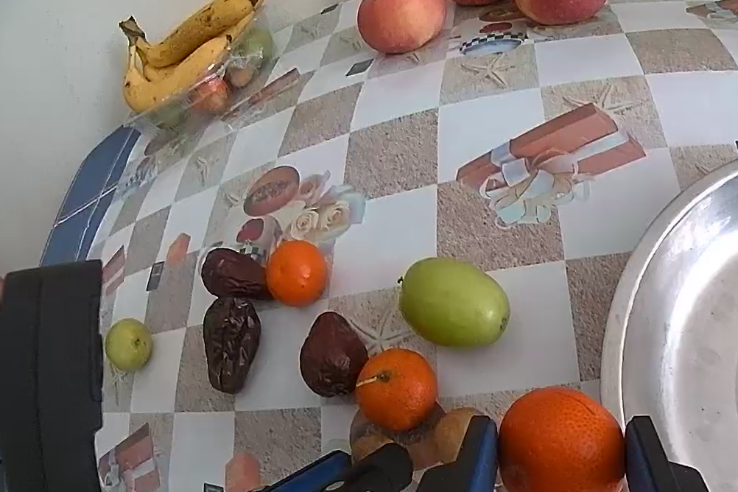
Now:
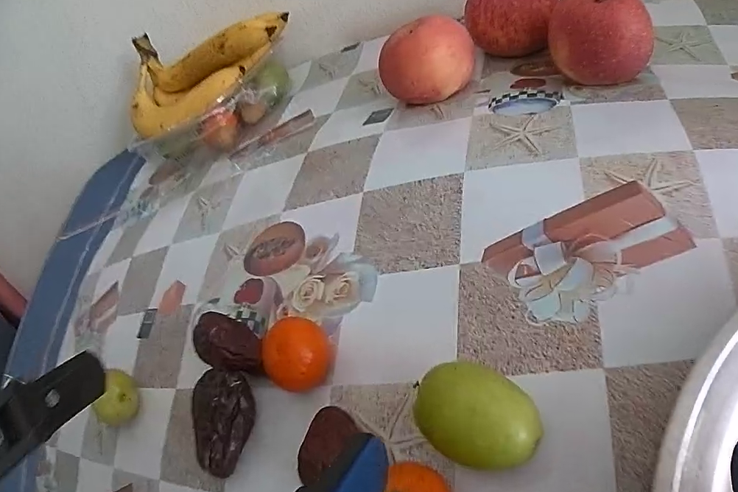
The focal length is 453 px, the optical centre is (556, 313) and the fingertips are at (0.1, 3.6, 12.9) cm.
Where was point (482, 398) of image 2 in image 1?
[455, 283]
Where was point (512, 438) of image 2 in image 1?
[482, 315]
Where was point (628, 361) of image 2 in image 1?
[586, 253]
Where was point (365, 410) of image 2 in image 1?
[359, 316]
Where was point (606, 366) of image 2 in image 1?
[566, 258]
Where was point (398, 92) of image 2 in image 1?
[377, 44]
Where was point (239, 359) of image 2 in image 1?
[245, 286]
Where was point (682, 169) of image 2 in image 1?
[633, 91]
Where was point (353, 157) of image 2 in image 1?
[338, 105]
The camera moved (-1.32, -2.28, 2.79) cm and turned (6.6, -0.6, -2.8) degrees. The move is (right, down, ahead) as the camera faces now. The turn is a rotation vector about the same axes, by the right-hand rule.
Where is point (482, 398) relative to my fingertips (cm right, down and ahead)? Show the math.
In image 1: (455, 283)
Lens distortion: small
Without the rotation = (455, 283) rotated by (-6.6, 0.6, 2.8) degrees = (460, 330)
Disparity in y = 330 - 398 = -68 px
Pixels from centre = 330 - 313 = 17 px
Depth = (focal length * move down - pixels from centre * move ahead) / disparity = (453 * (-2.28) - 17 * 2.79) / (-68) = (-1032.84 - 47.43) / (-68) = -1080.27 / (-68) = 15.9 cm
Right of the camera ~ -2.7 cm
Down from the camera ~ 3.1 cm
Offset = (right, down, depth) - fingertips = (-2.7, 3.1, 15.9) - (0.1, 3.6, 12.9) = (-2.8, -0.5, 3.0) cm
Between the fingers? no
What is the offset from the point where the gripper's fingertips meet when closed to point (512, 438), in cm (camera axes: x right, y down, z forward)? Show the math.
In image 1: (482, 315)
Lens distortion: small
Without the rotation = (482, 315) rotated by (-6.6, 0.6, 2.8) degrees = (485, 364)
Disparity in y = 364 - 438 = -74 px
Pixels from centre = 364 - 313 = 51 px
Depth = (focal length * move down - pixels from centre * move ahead) / disparity = (453 * (-2.28) - 51 * 2.79) / (-74) = (-1032.84 - 142.29) / (-74) = -1175.13 / (-74) = 15.9 cm
Right of the camera ~ -1.6 cm
Down from the camera ~ 4.5 cm
Offset = (right, down, depth) - fingertips = (-1.6, 4.5, 15.9) - (0.1, 3.6, 12.9) = (-1.7, 0.9, 3.0) cm
Between the fingers? no
